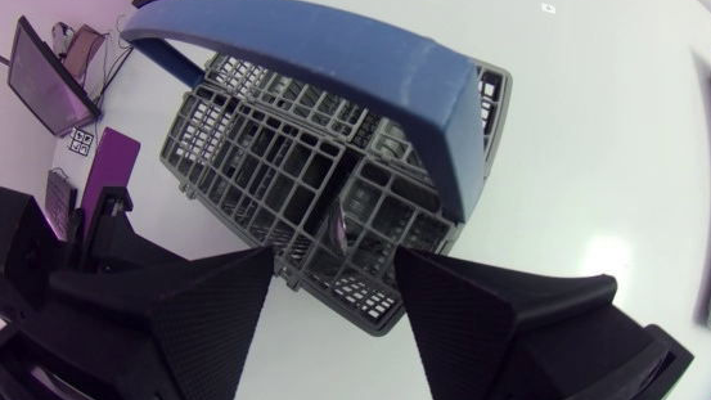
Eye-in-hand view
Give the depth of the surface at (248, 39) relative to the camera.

approx. 5.5 cm

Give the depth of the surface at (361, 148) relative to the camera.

approx. 14.5 cm

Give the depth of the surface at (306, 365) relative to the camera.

approx. 25.1 cm

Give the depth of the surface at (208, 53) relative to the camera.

approx. 40.1 cm

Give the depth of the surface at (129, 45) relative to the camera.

approx. 57.9 cm

